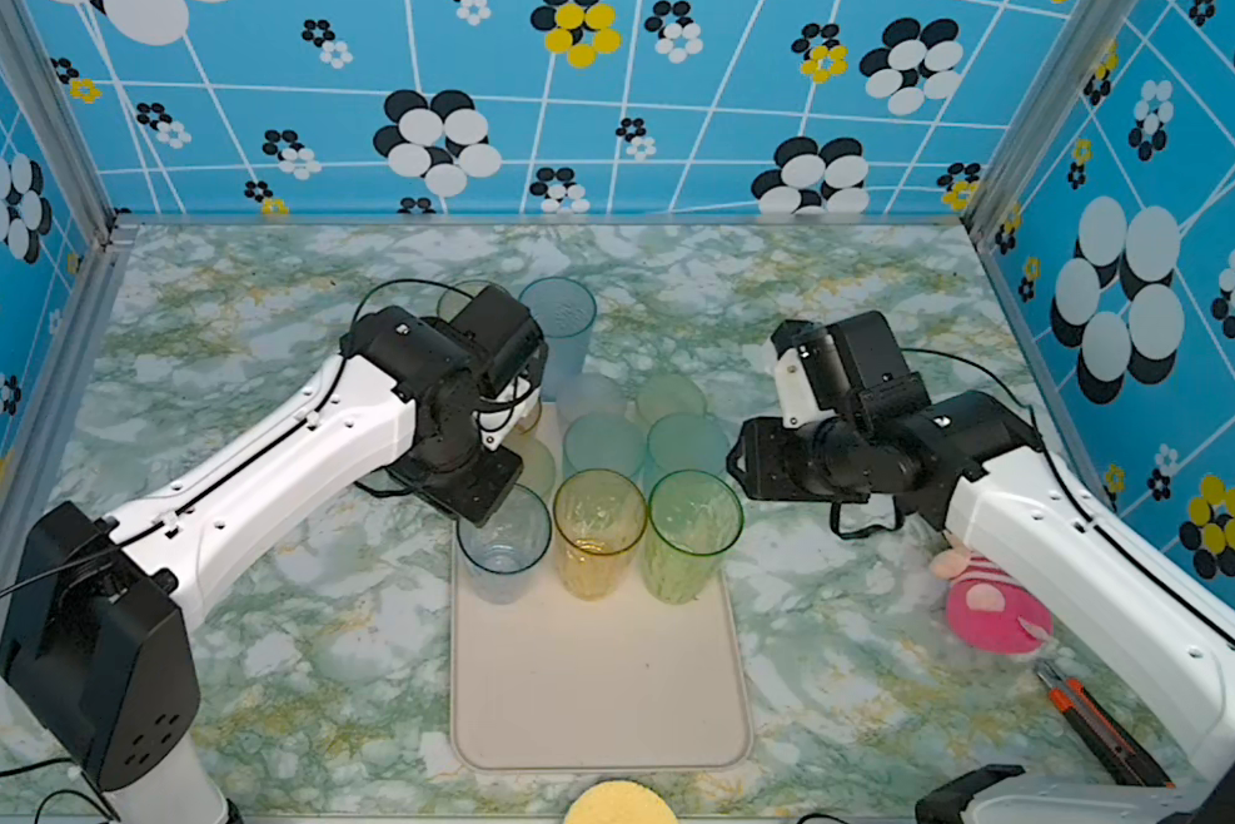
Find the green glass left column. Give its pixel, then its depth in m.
(688, 509), 0.830 m
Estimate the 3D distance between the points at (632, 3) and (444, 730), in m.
0.776
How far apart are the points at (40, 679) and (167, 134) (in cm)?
82.6
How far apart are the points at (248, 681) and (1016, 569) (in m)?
0.653
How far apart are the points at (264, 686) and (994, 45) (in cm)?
104.5
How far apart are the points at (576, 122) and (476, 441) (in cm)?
58.3
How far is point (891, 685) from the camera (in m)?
0.850
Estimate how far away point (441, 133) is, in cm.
117.0
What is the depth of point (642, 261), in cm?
118.9
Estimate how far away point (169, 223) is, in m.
1.246
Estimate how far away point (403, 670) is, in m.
0.866
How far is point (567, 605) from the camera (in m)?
0.899
